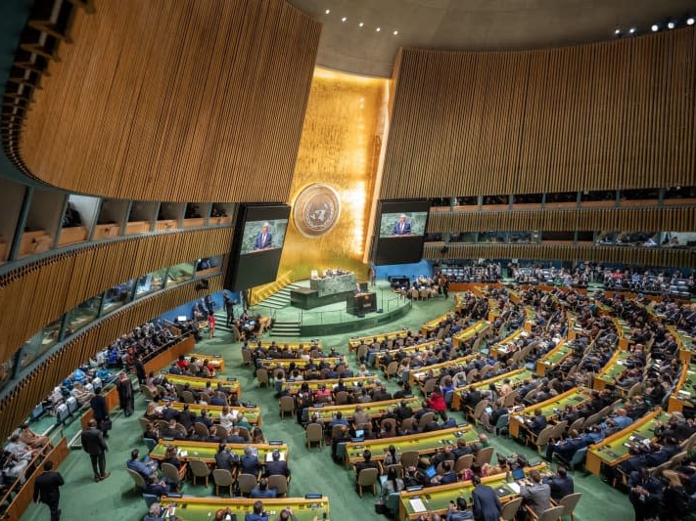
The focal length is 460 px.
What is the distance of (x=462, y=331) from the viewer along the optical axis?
17432 mm

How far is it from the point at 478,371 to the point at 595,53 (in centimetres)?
1467

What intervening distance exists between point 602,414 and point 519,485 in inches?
148

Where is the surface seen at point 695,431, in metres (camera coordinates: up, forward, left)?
(-3.12, 8.68, -6.33)

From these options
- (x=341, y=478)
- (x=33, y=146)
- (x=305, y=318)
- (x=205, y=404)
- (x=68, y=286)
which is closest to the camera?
(x=33, y=146)

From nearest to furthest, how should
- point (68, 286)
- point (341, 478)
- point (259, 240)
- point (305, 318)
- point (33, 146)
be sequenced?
point (33, 146) → point (68, 286) → point (341, 478) → point (259, 240) → point (305, 318)

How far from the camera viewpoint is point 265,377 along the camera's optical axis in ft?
43.1

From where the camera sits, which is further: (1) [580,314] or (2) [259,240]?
(1) [580,314]

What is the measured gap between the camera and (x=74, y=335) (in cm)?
871

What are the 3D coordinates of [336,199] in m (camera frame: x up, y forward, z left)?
(2.85, 21.81, 0.56)

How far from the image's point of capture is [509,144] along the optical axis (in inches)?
814

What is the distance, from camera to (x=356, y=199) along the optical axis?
22.4 meters

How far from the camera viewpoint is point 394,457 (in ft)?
26.9

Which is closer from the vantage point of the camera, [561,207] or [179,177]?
[179,177]

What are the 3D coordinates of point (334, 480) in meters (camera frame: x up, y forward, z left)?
(-4.18, 8.80, 0.26)

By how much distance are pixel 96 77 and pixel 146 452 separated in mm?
7650

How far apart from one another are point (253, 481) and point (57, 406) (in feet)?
20.2

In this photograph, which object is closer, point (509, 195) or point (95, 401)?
point (95, 401)

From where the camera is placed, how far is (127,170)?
835 centimetres

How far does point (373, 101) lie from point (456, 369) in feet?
43.8

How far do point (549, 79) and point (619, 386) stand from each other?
45.1ft

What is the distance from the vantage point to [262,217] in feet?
50.2

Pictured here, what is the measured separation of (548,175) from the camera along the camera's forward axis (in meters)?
20.4
